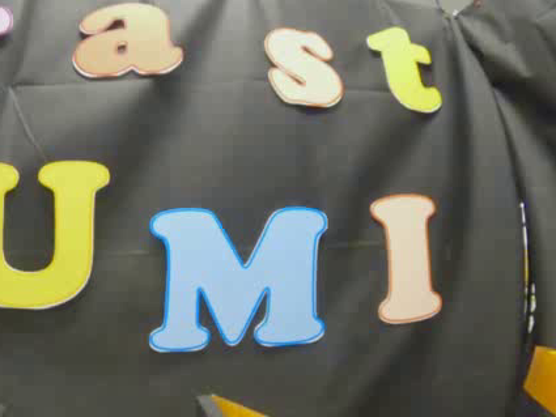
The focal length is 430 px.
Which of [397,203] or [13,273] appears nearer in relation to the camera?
[13,273]

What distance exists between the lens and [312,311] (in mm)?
838

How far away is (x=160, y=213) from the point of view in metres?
0.790

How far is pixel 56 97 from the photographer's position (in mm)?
762

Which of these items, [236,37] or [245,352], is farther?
[236,37]

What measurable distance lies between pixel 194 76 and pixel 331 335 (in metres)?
0.686

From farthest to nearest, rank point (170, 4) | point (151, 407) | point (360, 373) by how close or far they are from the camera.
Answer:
point (170, 4) > point (360, 373) > point (151, 407)

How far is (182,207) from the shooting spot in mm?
806

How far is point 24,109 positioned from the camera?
732 millimetres

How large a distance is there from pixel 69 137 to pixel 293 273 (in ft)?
1.811

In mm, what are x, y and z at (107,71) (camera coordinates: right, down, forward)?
(-345, -348, 811)

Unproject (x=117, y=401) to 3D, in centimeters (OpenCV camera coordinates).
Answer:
(-28.6, 44.3, 70.6)

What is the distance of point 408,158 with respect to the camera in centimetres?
97.1

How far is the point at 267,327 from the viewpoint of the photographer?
81.1 cm

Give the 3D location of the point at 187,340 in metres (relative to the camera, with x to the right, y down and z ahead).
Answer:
(-0.162, 0.293, 0.768)

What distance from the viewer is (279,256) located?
33.22 inches

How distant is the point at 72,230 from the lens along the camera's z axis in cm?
72.0

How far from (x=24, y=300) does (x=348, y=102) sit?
0.873m

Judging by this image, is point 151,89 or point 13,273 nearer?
point 13,273

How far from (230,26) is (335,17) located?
323 millimetres

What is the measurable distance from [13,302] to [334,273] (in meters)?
0.649

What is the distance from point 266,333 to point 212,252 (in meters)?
0.215

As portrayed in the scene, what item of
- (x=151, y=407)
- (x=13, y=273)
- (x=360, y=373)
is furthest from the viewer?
(x=360, y=373)
